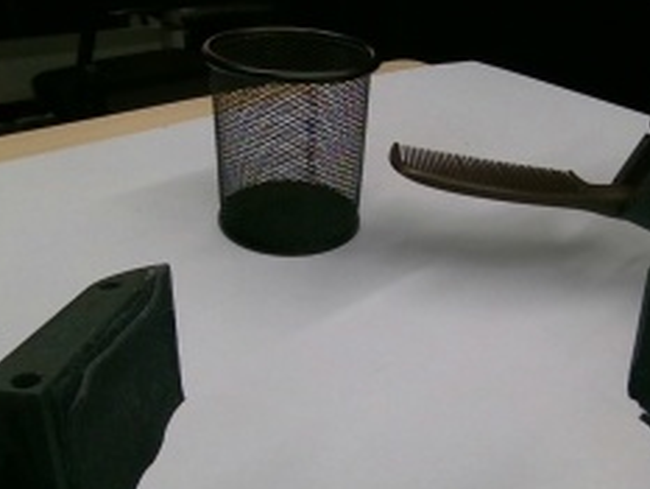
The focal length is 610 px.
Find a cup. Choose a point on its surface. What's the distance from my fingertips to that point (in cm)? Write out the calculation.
Where the fingertips would meet: pixel (422, 312), depth: about 11.2 cm
Cup: pixel (271, 205), depth: about 31.6 cm
Forward = object depth - fingertip depth = 31.6 - 11.2 = 20.4 cm
Right of the fingertips: about -6.0 cm
Down from the fingertips: about -5.2 cm
Straight-line distance = sqrt(forward^2 + right^2 + down^2) = sqrt(20.4^2 + (-6.0)^2 + (-5.2)^2) = 21.9 cm
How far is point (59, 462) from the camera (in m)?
0.07
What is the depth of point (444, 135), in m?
0.50
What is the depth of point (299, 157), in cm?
30.0
